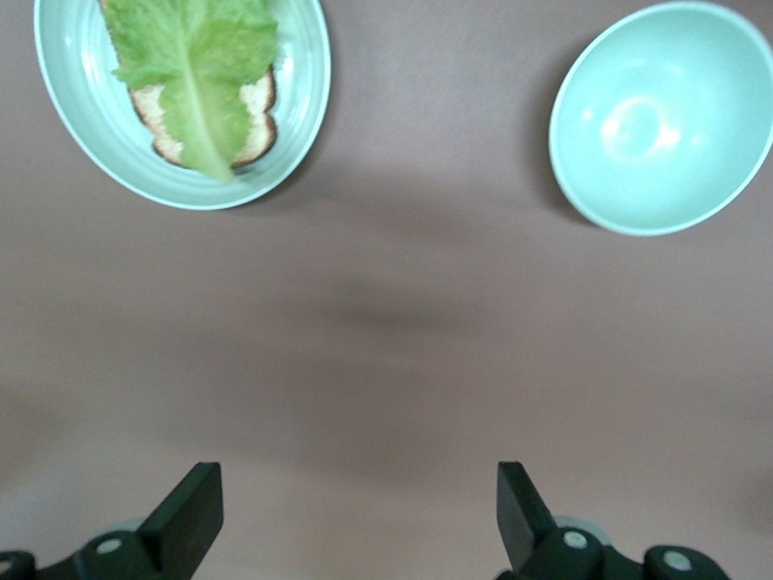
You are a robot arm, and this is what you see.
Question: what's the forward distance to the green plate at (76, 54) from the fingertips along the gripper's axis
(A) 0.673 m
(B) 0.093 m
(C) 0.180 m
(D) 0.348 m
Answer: C

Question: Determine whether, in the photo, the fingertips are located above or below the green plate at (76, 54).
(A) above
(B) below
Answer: B

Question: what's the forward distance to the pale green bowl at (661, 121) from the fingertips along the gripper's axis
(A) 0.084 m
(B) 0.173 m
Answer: B

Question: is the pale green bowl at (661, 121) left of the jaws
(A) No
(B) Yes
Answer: A

